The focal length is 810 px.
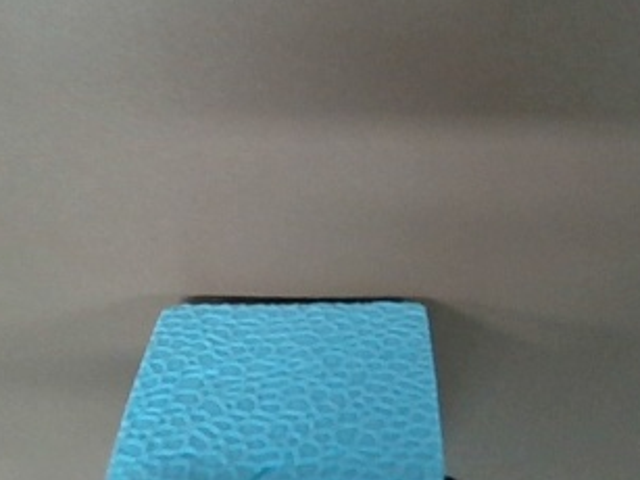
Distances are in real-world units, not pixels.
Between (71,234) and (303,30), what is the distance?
75 millimetres

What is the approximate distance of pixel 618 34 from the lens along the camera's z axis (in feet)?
0.532

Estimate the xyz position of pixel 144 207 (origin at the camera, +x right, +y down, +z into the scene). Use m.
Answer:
(-0.041, -0.008, 0.190)

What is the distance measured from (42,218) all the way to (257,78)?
0.208ft

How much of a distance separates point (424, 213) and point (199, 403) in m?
0.068

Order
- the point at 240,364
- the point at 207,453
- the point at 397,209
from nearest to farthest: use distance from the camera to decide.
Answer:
1. the point at 207,453
2. the point at 240,364
3. the point at 397,209

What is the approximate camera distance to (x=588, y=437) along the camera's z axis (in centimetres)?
20.5

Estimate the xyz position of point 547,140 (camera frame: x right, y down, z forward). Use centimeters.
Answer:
(4.9, -2.1, 17.3)

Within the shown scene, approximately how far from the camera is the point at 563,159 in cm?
17.5

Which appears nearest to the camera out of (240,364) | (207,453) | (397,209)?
(207,453)

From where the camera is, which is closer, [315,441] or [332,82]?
[315,441]

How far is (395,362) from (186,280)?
62 millimetres

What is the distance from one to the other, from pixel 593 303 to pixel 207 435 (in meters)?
0.098

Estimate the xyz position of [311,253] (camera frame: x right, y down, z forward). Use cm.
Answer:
(-0.2, 0.3, 19.0)

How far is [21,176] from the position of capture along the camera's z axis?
0.623 ft

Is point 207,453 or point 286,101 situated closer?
point 207,453

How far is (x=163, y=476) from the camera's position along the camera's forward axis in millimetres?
133

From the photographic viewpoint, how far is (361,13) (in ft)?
0.545

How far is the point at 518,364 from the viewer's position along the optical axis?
0.648 ft

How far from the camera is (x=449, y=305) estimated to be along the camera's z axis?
0.193 meters

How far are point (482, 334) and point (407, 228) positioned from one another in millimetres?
34

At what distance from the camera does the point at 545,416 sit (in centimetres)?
20.3

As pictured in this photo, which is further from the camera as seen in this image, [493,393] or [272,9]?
[493,393]
